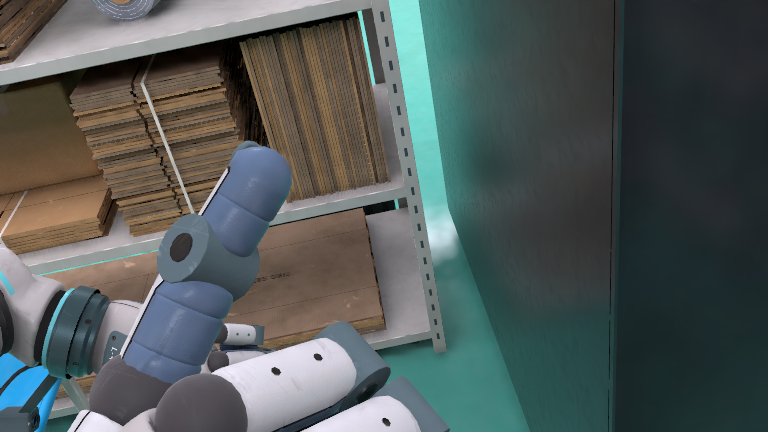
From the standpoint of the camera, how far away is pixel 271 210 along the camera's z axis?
0.16 meters

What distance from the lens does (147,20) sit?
67.14 inches

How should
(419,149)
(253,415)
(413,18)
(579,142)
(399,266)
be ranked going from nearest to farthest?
(253,415), (579,142), (399,266), (419,149), (413,18)

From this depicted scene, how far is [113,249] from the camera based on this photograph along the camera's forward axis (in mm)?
1867

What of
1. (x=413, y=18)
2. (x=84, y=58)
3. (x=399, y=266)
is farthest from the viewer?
(x=413, y=18)

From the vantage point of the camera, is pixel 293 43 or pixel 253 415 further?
pixel 293 43

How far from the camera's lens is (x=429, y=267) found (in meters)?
2.02

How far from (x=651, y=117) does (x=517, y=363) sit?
1.18 meters

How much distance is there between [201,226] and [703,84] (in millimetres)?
704

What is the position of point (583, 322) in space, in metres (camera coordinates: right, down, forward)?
(0.304, 0.162, 1.070)

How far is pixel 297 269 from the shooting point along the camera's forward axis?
7.972ft

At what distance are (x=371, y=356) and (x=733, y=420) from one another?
3.521ft

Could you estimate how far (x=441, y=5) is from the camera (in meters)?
1.83

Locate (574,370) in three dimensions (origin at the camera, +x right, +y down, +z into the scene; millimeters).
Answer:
(325, 263, 1196)

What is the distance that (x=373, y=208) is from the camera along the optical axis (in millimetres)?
2798

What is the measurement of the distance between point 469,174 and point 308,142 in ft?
1.54

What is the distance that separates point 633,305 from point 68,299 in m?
0.68

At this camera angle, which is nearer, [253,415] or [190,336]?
[253,415]

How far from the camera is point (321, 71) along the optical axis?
67.36 inches

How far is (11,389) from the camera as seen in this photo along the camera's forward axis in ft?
4.79

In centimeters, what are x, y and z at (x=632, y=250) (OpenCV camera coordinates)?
(30.1, 4.2, 84.8)

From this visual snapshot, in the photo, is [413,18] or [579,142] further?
[413,18]

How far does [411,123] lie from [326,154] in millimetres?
1755
